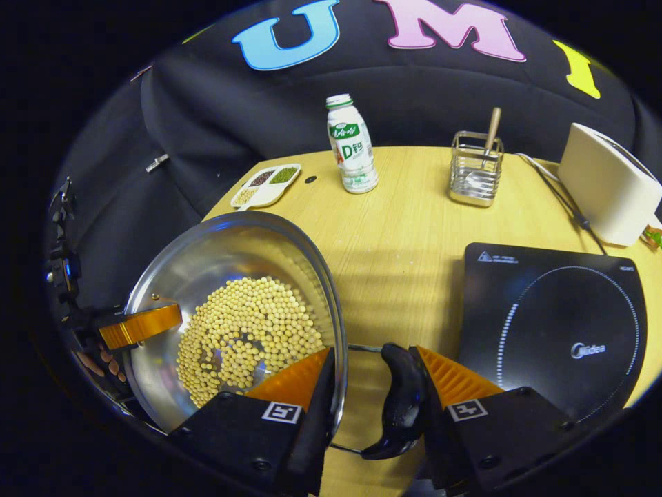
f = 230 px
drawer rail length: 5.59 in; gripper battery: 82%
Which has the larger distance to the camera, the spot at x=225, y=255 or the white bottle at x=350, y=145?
white bottle

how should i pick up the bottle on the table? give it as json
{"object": "white and green bottle", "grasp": "close the fingers around the middle of the body from the side", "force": "gentle, so it doesn't get squeezed", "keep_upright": true}

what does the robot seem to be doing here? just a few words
handling a metal bowl of beans

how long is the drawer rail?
the drawer rail is 5.59 in long.

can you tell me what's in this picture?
a fisheye view of a wooden table with a big metal bowl of pale round beans by the gripper, a black midea cooktop, a white and green bottle, a wire basket, a small divided tray and a white appliance, with colorful letters on the dark cloth behind.

